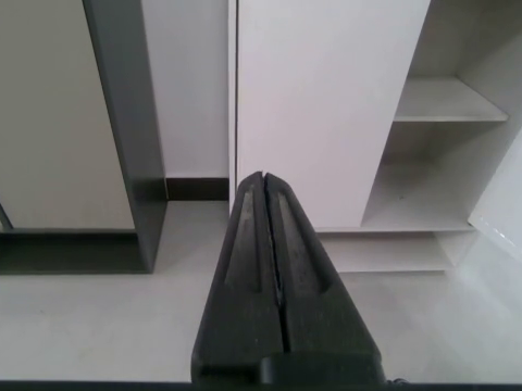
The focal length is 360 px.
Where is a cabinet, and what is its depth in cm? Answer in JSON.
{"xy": [324, 109], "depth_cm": 57.6}
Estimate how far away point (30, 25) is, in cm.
48.7
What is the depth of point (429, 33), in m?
0.757
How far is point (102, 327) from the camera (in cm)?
73.4
